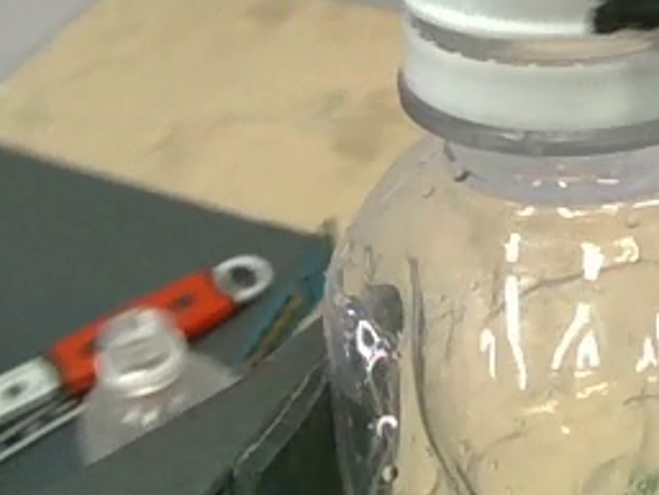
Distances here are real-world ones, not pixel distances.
est. distance point <52, 280> to point <529, 214>	671 mm
point <3, 347> or point <529, 214> farther away	point <3, 347>
closer to viewer point <52, 280> vs point <247, 124>	point <52, 280>
camera-to-point <132, 324> distance	497 mm
viewer distance to point <342, 409>	111 mm
distance from camera to point <344, 73>	921 mm
point-to-point distance point <247, 124>–point <344, 73>	92 mm
